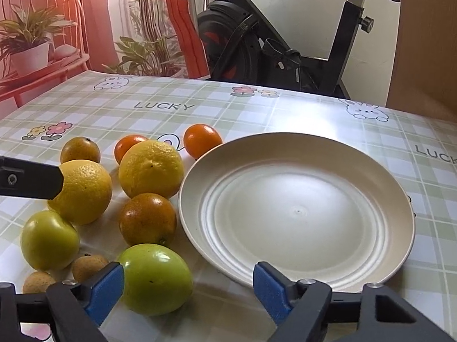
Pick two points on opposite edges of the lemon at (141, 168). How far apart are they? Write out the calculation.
Actual size ≈ 5.3 cm
Opposite edges: (119, 168), (183, 169)
Size in pixels = sqrt((183 - 119)^2 + (169 - 168)^2) = 64 px
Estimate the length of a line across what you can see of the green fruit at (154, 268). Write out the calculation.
Actual size ≈ 4.2 cm
Opposite edges: (151, 244), (160, 314)
Size in pixels = sqrt((160 - 151)^2 + (314 - 244)^2) = 71 px
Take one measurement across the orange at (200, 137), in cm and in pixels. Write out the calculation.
Actual size ≈ 3.6 cm
Opposite edges: (185, 147), (214, 129)
Size in pixels = sqrt((214 - 185)^2 + (147 - 129)^2) = 34 px
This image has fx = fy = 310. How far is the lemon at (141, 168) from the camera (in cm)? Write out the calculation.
Depth = focal length * actual size / size in pixels = 310 * 5.3 / 64 = 25.7 cm
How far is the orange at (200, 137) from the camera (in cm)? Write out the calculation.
Depth = focal length * actual size / size in pixels = 310 * 3.6 / 34 = 32.8 cm
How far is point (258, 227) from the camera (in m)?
0.238
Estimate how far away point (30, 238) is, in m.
0.199
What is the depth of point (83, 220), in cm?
24.0
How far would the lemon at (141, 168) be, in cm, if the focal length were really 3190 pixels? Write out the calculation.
Depth = focal length * actual size / size in pixels = 3190 * 5.3 / 64 = 264.2 cm
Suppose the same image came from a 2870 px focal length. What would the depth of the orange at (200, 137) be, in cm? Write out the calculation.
Depth = focal length * actual size / size in pixels = 2870 * 3.6 / 34 = 303.9 cm
